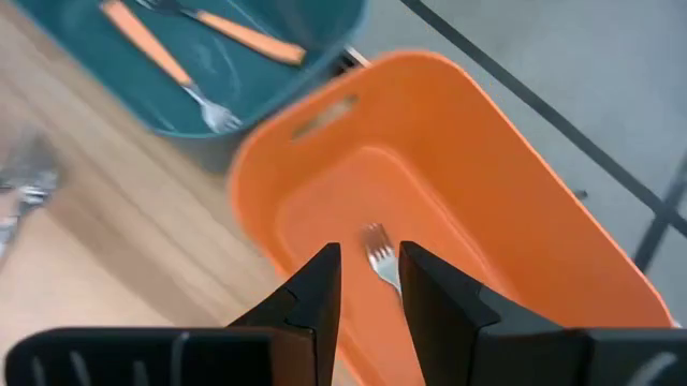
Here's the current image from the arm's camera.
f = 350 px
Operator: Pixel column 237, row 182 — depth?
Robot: approx. 20.0 cm
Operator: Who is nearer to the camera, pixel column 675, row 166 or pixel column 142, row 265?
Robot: pixel column 142, row 265
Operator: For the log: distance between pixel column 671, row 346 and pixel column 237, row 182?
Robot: approx. 19.0 cm
